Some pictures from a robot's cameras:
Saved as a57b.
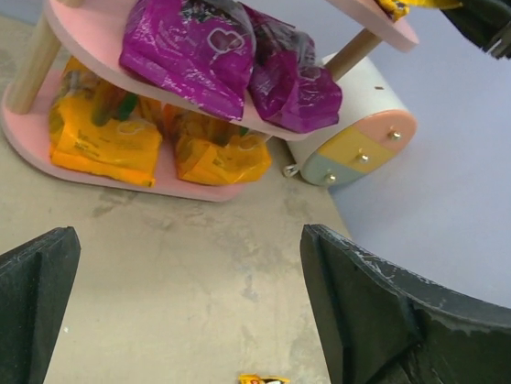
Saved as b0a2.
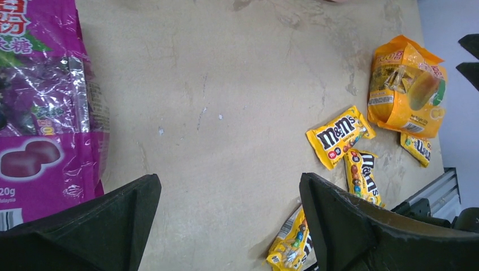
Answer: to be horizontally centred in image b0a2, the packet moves left.
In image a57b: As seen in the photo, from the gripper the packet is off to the left.
